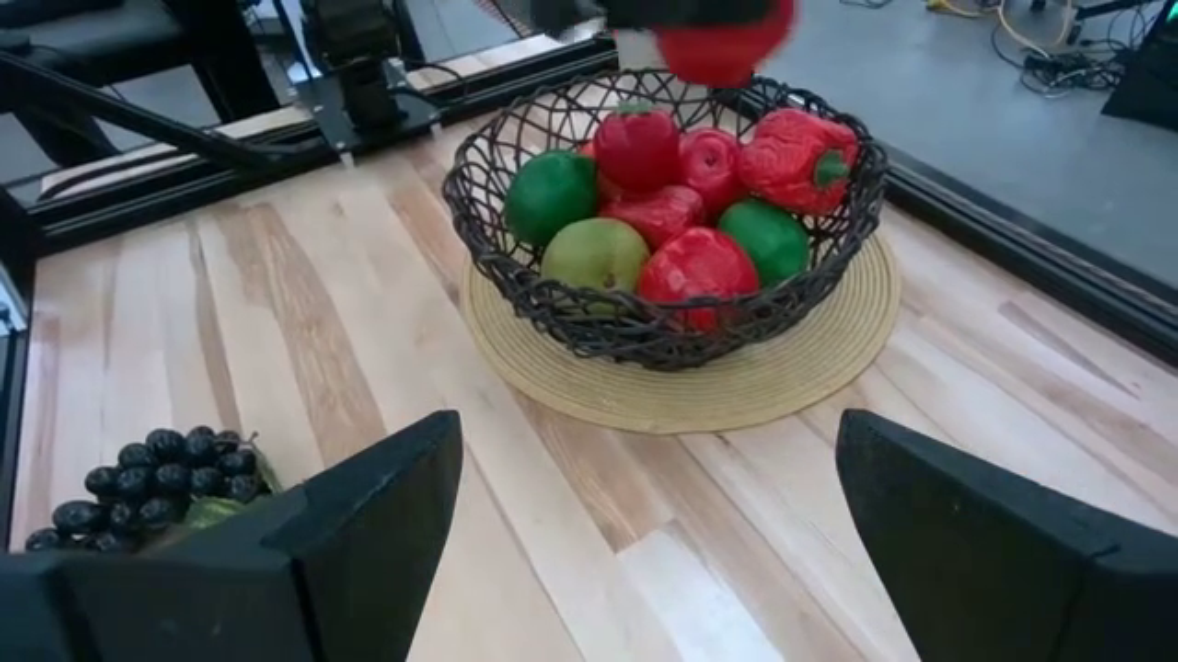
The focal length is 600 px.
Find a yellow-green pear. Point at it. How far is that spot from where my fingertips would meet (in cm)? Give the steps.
Where the fingertips would meet: at (655, 434), depth ≈ 10.9 cm
Yellow-green pear: at (593, 258), depth ≈ 41.5 cm
Ahead = object depth − fingertip depth = 41.5 − 10.9 = 30.6 cm
Right of the fingertips ≈ -1.3 cm
Down from the fingertips ≈ -7.1 cm
Straight-line distance = √(ahead² + right² + down²) = √(30.6² + (-1.3)² + (-7.1)²) = 31.4 cm
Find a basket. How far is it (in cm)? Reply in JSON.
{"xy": [643, 330], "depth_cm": 34.9}
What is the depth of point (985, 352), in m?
0.433
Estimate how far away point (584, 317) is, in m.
0.362
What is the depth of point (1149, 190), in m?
1.960
